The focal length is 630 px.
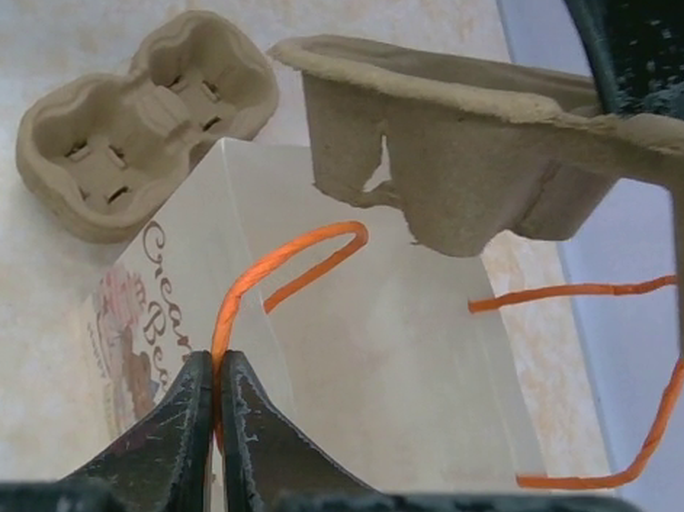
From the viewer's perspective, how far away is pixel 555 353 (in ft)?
2.35

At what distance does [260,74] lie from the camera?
19.89 inches

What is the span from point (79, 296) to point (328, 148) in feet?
1.03

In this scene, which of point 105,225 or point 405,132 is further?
point 105,225

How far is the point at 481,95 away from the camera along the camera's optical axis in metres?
0.14

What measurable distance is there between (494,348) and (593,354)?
0.53 metres

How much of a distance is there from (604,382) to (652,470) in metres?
0.10

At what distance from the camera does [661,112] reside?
0.442 ft

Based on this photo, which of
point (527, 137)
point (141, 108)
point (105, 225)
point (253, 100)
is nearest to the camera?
point (527, 137)

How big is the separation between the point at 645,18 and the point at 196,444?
11.6 centimetres

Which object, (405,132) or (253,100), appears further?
(253,100)

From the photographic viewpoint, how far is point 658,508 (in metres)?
0.70

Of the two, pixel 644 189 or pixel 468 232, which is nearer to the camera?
pixel 468 232

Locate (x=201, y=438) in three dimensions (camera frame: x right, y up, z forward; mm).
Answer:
(-22, -29, 96)

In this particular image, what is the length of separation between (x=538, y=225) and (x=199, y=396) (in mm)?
125

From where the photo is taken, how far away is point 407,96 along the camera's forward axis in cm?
15.0

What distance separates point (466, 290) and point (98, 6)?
0.43 metres

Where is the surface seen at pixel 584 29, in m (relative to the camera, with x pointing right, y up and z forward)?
(0.049, 0.046, 0.141)

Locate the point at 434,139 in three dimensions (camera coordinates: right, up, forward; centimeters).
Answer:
(2.1, 2.8, 15.8)

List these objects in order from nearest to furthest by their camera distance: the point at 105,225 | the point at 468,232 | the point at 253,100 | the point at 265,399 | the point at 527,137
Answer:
the point at 265,399
the point at 527,137
the point at 468,232
the point at 105,225
the point at 253,100

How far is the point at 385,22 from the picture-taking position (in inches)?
28.91

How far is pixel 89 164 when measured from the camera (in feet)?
1.45

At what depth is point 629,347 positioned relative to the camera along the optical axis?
0.74m
